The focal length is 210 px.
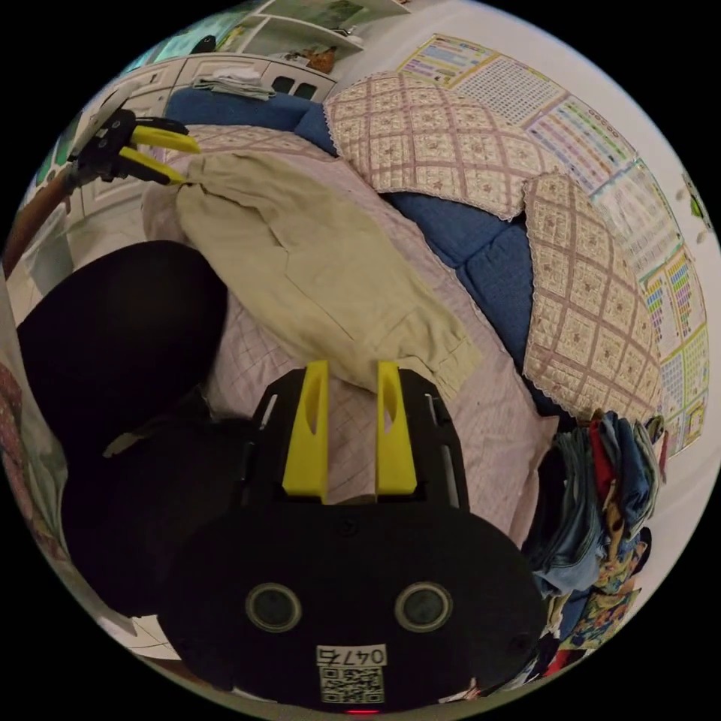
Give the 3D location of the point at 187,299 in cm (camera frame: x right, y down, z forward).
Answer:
(-17.6, -6.5, 16.1)

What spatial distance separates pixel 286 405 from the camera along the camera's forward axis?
8.6cm

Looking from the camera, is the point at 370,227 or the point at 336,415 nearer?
the point at 336,415

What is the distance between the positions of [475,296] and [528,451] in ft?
1.697

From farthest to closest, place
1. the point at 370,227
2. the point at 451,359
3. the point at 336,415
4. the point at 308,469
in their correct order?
1. the point at 370,227
2. the point at 451,359
3. the point at 336,415
4. the point at 308,469

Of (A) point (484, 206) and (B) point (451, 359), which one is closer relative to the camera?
(B) point (451, 359)

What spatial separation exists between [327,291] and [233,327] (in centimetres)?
12.9

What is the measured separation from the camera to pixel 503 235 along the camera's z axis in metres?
0.541

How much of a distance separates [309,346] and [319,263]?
0.135 meters

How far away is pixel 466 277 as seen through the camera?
0.642 metres

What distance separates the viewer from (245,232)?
234mm

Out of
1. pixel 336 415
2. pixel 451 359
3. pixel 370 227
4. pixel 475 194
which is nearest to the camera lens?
pixel 336 415

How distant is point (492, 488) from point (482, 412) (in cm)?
15.6

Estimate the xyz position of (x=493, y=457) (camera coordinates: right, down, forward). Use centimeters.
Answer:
(26.3, 18.9, 35.1)

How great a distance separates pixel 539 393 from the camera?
1.875 feet

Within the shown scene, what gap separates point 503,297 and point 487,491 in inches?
21.83

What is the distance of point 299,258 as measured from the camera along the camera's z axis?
0.265 m

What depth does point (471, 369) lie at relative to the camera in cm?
32.9

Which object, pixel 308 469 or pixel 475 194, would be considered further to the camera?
pixel 475 194

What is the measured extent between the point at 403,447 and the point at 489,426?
1.366 ft

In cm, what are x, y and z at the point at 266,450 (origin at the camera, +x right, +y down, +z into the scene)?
(-3.5, 3.1, 6.8)

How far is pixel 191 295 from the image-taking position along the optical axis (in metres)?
0.166

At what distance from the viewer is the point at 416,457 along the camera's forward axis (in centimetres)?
6.8
